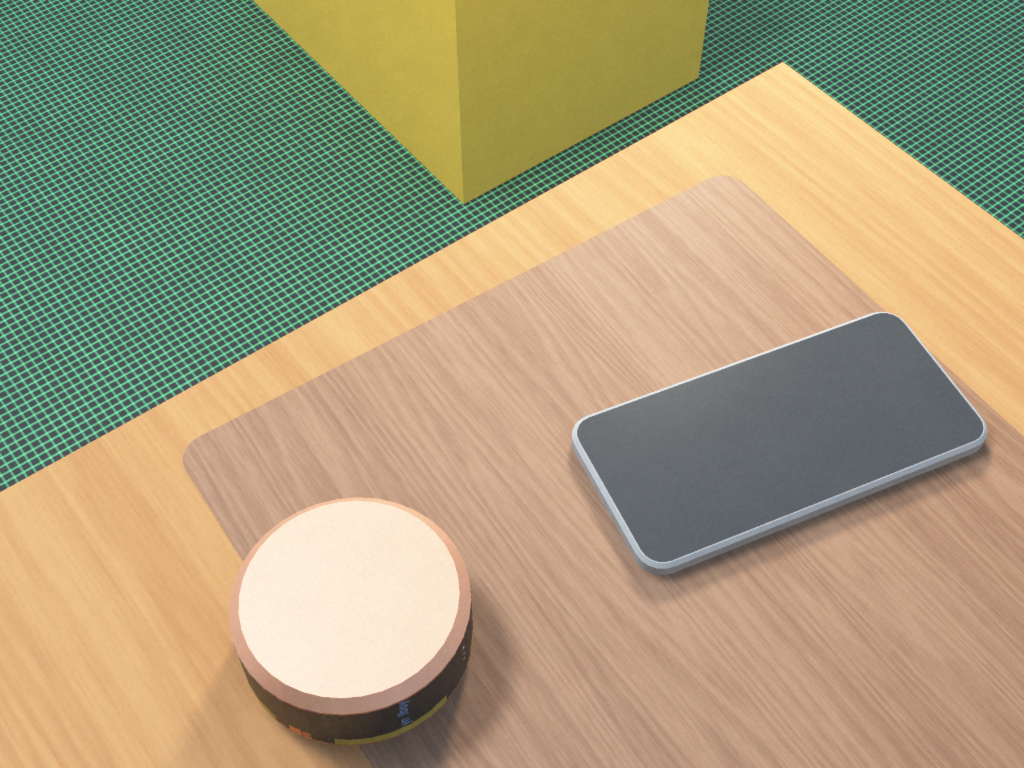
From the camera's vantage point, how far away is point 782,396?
55.1 centimetres

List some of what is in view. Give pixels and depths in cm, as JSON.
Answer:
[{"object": "can", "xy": [353, 620], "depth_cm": 46.0}]

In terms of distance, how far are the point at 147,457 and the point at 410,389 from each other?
0.111 metres

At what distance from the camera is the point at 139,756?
46.7cm

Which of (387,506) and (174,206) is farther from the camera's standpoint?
(174,206)

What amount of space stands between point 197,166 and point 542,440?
1469mm

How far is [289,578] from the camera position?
18.49 inches

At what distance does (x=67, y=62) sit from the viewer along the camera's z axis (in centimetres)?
203.9

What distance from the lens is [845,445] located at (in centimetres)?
53.6

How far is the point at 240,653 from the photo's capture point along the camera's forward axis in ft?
1.495

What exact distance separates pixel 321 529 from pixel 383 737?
7.7cm

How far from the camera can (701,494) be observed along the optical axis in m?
0.522

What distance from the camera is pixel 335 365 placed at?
1.876ft

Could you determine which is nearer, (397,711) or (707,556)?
(397,711)

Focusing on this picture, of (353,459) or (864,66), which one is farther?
(864,66)

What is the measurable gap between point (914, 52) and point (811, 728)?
1.775m

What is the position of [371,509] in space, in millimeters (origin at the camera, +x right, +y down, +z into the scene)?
(-51, 46, 487)

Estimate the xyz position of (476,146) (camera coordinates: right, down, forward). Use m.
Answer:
(-0.048, -0.318, 1.784)
